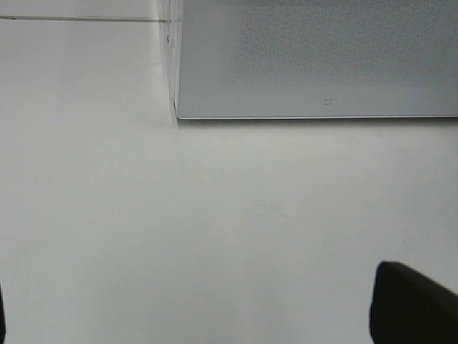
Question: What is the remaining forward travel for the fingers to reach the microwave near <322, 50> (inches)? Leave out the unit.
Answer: 15.2

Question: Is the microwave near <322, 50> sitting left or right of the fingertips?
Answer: right

